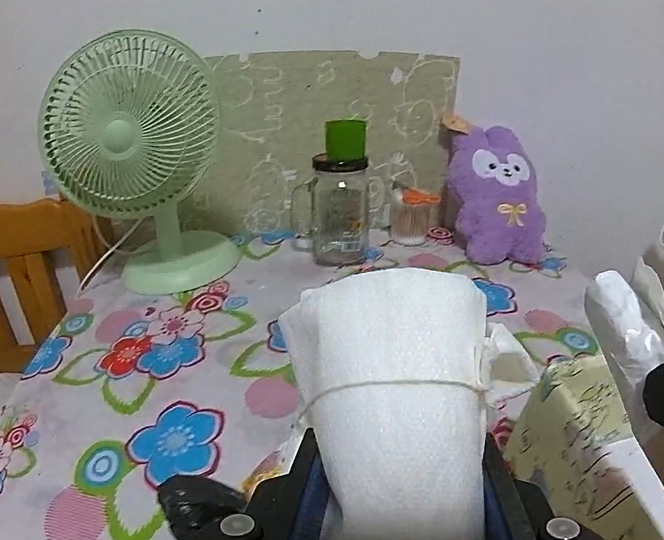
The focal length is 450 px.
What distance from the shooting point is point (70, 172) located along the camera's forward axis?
437 millimetres

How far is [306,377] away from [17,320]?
887 millimetres

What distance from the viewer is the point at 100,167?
430mm

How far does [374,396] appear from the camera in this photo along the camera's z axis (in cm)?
9.3

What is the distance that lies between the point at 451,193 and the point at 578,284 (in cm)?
25.2

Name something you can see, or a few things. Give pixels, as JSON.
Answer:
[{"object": "white string-tied fabric pouch", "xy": [395, 400]}]

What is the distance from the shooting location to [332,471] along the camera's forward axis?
90mm

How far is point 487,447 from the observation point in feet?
0.32

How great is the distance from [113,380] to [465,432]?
397 mm

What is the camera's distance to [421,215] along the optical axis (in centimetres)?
63.3

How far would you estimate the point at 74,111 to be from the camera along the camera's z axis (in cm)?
40.3

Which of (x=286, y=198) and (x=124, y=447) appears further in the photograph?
(x=286, y=198)

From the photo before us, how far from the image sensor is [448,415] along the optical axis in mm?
89

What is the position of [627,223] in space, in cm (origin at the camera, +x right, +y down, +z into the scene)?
(57.0, -10.9, 73.8)

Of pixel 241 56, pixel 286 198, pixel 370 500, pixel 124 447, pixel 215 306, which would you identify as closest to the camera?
pixel 370 500

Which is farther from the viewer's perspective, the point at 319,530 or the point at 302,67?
the point at 302,67

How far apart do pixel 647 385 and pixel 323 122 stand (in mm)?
612

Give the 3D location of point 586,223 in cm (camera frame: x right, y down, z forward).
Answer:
(46.8, -9.8, 73.7)
